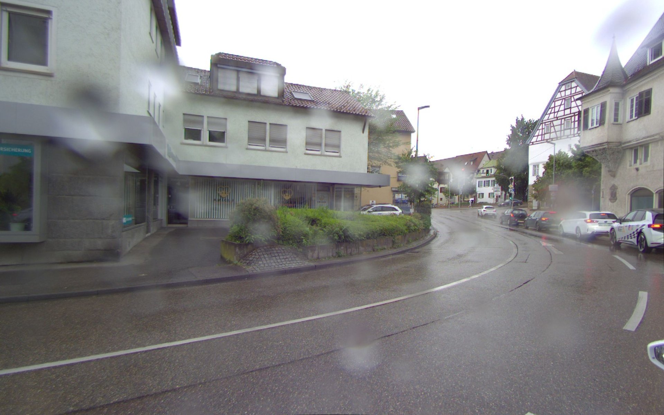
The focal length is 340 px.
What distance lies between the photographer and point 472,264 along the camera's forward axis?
9.59 meters

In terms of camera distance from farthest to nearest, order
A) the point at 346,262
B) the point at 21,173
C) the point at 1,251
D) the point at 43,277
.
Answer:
the point at 21,173 > the point at 346,262 > the point at 1,251 > the point at 43,277

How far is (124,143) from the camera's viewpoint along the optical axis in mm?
8614

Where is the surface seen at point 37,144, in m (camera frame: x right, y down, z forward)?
(-6.82, -1.45, 7.81)

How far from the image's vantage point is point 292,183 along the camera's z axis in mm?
23632

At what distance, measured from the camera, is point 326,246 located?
424 inches

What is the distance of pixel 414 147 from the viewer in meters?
19.9

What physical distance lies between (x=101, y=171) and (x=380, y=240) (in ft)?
30.0

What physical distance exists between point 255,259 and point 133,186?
11462mm

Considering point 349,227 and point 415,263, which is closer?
point 415,263

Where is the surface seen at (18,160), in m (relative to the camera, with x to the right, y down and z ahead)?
(-11.71, -1.75, 12.61)

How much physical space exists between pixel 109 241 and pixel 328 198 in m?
13.6

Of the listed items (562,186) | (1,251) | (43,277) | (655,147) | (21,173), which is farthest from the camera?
(562,186)

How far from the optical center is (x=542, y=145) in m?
52.0

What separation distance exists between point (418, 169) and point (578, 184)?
2328cm

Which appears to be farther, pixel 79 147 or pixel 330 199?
pixel 330 199

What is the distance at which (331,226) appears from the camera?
430 inches

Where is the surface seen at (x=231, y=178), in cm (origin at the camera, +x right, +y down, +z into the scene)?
(-557, -161, 1847)

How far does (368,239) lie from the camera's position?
40.8ft

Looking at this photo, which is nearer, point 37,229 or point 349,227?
point 37,229

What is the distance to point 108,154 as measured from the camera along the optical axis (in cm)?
860

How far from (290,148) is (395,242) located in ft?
29.0

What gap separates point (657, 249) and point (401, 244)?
880 centimetres
